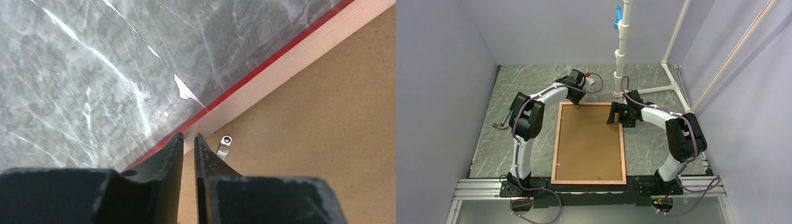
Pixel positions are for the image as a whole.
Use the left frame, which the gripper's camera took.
For the fingers to line up with the corner clip at x=224, y=146, the hand should shift 3 cm to the right.
From the lens, the corner clip at x=224, y=146 is about 16 cm away.
